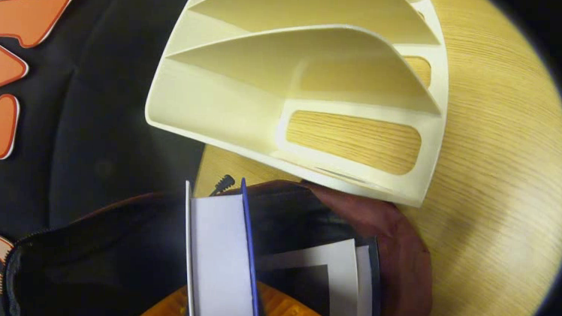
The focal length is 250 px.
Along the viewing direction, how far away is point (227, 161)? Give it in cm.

47.1 centimetres.

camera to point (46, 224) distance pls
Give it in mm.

269 millimetres.

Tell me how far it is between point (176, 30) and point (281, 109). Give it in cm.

18.1 centimetres.

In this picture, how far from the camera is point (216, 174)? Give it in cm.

47.7 centimetres.

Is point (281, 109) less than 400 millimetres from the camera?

Yes.

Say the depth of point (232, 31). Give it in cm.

28.2 centimetres.

